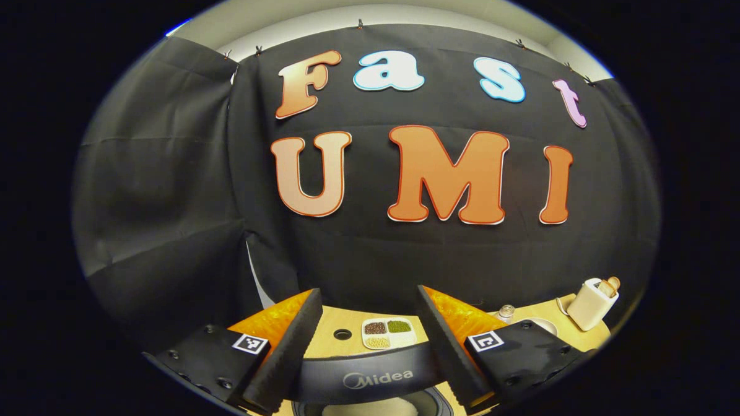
Depth estimate for the spot at pixel (352, 130), please. [centimeters] Answer: 56.5 cm.
Which object, the spot at pixel (483, 174) or the spot at pixel (359, 317), has more distance to the camera? Answer: The spot at pixel (359, 317).
I'm wondering how far the spot at pixel (352, 130) is from the spot at pixel (359, 317). [centimeters] Answer: 70.5 cm.
Is the spot at pixel (371, 98) less than 35 cm away from where the picture was taken? Return a boolean. Answer: False
